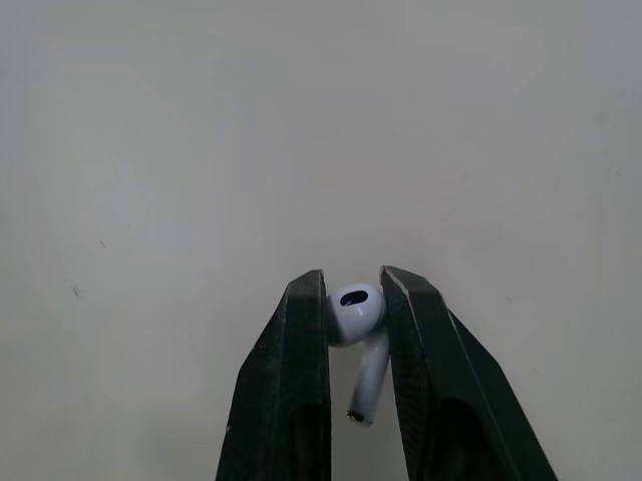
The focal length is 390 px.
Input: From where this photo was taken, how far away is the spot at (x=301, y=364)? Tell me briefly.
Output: Around 65 mm.
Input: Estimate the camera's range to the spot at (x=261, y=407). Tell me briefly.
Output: Looks like 61 mm.
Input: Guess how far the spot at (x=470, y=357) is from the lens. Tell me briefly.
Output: The camera is 65 mm from the spot at (x=470, y=357).
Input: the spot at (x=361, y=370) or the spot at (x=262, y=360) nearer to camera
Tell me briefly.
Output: I'd say the spot at (x=262, y=360).
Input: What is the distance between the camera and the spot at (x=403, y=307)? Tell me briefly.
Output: It's about 78 mm away.
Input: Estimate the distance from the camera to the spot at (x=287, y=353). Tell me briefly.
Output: It's about 67 mm away.
